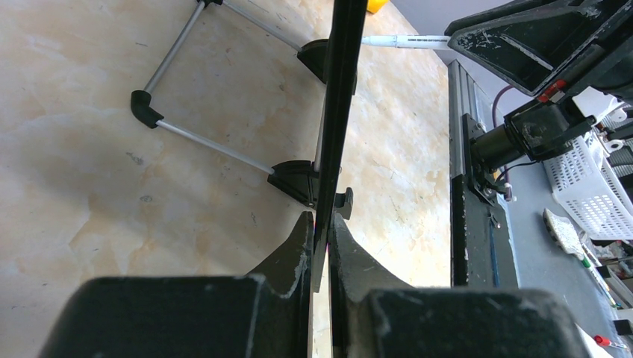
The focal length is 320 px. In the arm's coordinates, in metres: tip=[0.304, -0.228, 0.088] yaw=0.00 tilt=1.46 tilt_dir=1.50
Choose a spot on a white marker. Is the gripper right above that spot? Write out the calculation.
White marker: pixel (403, 41)
Where the gripper would land: (248, 265)
Offset right in the image: about 0.064 m
Offset up in the image: about 0.166 m
Image right, in the arm's axes = (cos(yaw), sin(yaw)) = (cos(0.00), sin(0.00)) = (1.000, 0.000)
Image up, in the arm's axes = (-sin(yaw), cos(yaw)) = (0.000, 1.000)
Move = offset right * image right + offset up * image up = 0.064 * (1.000, 0.000) + 0.166 * (0.000, 1.000) = (0.064, 0.166) m
Goal = tip + move = (0.304, -0.228) + (0.064, 0.166) = (0.368, -0.062) m
Length of the move = sqrt(0.064^2 + 0.166^2) = 0.178 m
Lined up (within 0.02 m)? 0.178 >= 0.02, so no
